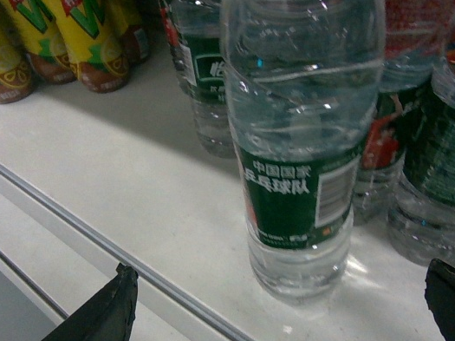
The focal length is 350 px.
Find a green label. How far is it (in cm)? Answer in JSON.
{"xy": [295, 199], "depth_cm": 13.8}
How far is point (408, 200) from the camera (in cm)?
20.5
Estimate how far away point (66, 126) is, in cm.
38.7
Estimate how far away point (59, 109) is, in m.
0.413
